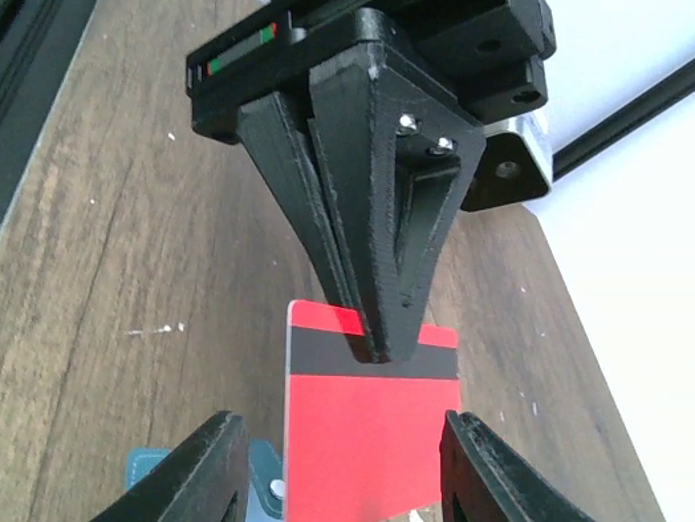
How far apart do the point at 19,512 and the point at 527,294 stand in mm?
585

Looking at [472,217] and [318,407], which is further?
[472,217]

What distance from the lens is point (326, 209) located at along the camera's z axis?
139 millimetres

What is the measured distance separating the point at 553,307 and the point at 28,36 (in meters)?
0.645

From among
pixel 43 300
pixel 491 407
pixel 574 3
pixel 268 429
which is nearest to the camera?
pixel 43 300

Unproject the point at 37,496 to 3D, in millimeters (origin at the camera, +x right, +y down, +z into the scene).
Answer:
(-114, 87, 187)

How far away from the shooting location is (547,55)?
0.151 m

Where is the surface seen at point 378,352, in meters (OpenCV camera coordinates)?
(0.008, 0.024, 0.138)

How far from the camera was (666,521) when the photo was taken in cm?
59.4

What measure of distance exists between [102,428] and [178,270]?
0.097 meters

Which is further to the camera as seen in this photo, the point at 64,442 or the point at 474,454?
the point at 64,442

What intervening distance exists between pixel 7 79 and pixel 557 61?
674 mm

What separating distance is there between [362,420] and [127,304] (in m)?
0.166

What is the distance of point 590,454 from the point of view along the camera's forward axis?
543 millimetres

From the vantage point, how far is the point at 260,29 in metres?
0.145

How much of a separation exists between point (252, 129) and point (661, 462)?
0.681 m

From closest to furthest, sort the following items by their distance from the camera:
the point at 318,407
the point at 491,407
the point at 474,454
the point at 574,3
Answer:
the point at 474,454
the point at 318,407
the point at 491,407
the point at 574,3

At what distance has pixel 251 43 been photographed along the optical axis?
0.146 m

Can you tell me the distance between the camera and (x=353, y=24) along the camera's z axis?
0.400 feet

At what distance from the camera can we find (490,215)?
2.331ft

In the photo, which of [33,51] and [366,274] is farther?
[33,51]

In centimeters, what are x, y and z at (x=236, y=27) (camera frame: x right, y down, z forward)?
(-3.3, -6.9, 15.1)

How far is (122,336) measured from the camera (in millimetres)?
243
